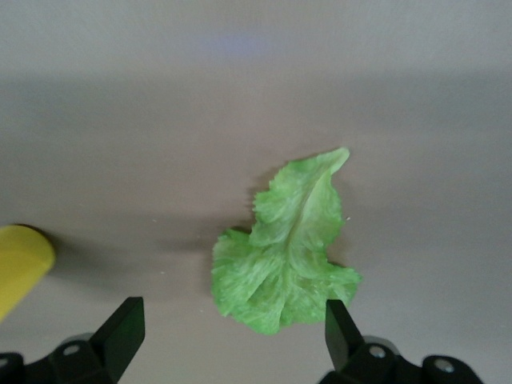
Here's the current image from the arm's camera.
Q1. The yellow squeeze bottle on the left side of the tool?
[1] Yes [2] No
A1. [1]

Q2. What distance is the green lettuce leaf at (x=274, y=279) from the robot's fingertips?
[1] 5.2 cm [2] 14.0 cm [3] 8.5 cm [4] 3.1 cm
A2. [3]

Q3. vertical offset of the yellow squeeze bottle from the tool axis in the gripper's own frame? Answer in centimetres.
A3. 0.9 cm up

